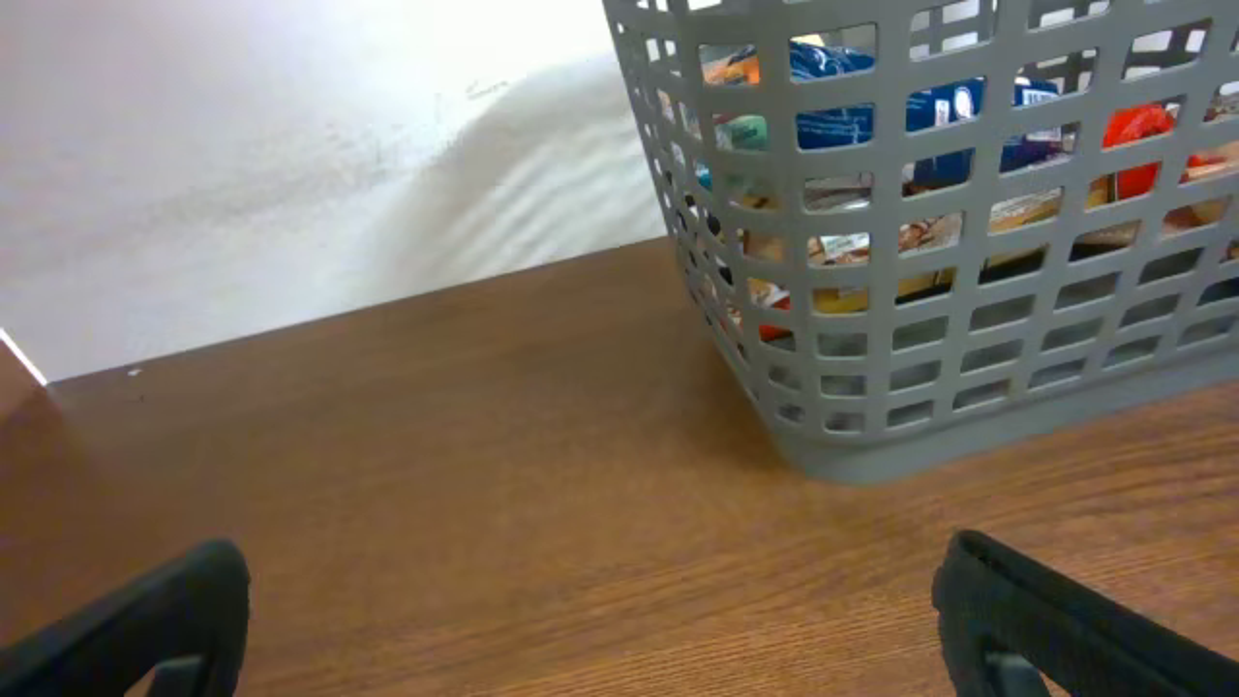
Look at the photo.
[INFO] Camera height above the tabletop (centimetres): 25
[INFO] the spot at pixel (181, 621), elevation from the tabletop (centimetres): 19
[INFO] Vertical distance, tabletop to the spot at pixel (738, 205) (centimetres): 16
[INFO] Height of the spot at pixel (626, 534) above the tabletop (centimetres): 0
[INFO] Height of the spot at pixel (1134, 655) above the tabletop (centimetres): 18
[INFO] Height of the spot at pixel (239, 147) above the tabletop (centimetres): 17
